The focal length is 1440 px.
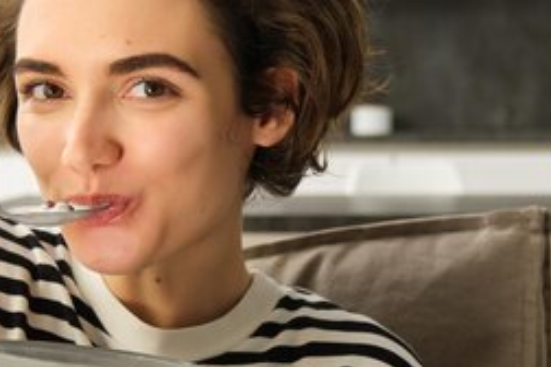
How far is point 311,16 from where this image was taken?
1233 mm

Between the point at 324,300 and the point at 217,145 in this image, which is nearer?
the point at 217,145

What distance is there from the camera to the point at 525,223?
4.53 feet

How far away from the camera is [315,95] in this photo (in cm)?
125

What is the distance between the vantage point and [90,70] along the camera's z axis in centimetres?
104

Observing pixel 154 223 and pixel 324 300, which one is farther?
pixel 324 300

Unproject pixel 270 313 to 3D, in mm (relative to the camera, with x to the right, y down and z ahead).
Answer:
(-5, 112, 1238)

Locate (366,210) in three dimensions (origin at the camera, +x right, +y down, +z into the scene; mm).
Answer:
(190, 58, 3039)

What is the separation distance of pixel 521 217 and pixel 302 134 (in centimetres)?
25

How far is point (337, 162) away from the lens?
5288 millimetres

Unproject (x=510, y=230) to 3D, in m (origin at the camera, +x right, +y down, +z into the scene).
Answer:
(0.22, 0.05, 1.39)

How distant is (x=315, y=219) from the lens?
2.88 m

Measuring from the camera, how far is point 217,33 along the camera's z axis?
1.12 m

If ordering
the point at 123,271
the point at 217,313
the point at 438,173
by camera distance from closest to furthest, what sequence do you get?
the point at 123,271, the point at 217,313, the point at 438,173

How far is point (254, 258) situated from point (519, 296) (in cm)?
27

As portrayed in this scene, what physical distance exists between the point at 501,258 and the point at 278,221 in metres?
1.55

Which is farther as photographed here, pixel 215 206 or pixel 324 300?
pixel 324 300

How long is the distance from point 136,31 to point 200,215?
0.14 m

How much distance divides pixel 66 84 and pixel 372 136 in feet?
14.1

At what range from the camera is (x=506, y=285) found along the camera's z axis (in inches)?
53.4

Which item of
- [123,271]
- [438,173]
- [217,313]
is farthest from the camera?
[438,173]

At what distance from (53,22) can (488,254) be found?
1.68ft

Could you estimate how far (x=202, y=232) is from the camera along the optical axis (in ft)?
3.54
